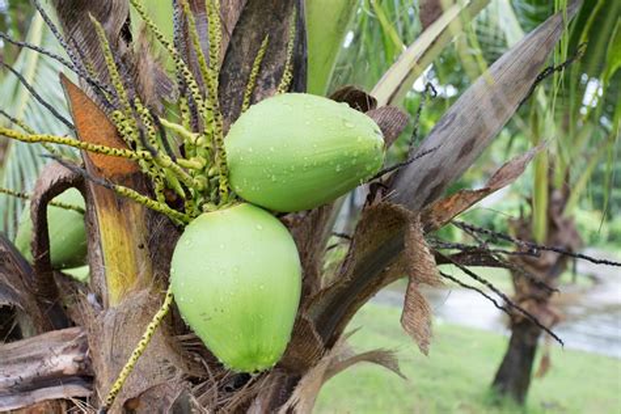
I'm wondering how far the green coconut at 239,284 is from the coconut cluster at 252,240.
1. 0.07 m
2. 0.28 m
3. 0.14 m
1

Please tell me the depth of the green coconut at 239,284 as seen from the camera.
1. 1.43 m
2. 0.67 m
1

At what distance from the camera does the coconut cluster appear?
1. 0.74 m
2. 1.46 m
2

For this photo, is the spot at pixel 231,286 or the spot at pixel 353,269 closer to the camera?
1. the spot at pixel 353,269
2. the spot at pixel 231,286
2

